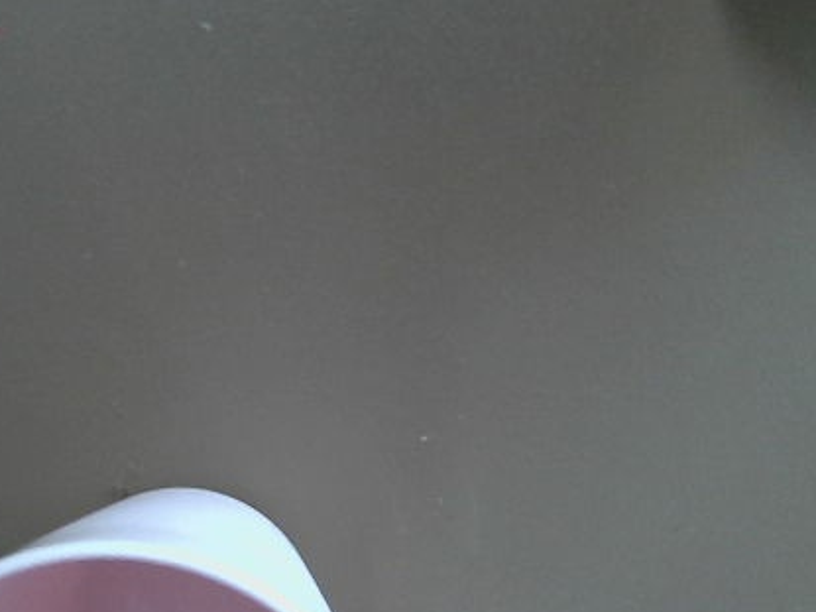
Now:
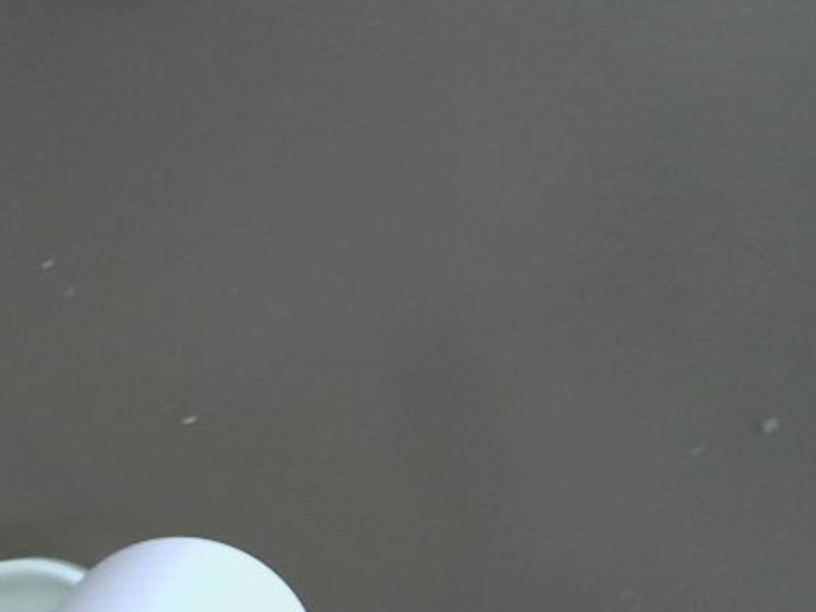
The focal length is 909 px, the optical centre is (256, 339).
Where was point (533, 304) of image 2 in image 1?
out of view
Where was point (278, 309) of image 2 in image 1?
out of view
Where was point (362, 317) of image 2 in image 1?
out of view
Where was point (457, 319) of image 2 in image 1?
out of view
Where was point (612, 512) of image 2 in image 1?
out of view
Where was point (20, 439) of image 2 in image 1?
out of view
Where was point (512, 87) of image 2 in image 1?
out of view
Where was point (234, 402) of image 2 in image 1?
out of view
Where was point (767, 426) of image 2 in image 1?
out of view
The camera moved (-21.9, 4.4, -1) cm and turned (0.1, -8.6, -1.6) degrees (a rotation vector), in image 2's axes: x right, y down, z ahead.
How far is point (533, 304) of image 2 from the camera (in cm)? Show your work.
Match in image 1: out of view, so can't triangulate
Depth by eye ≈ 24.0 cm
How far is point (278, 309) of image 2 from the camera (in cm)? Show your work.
Match in image 1: out of view, so can't triangulate
Depth by eye ≈ 25.3 cm
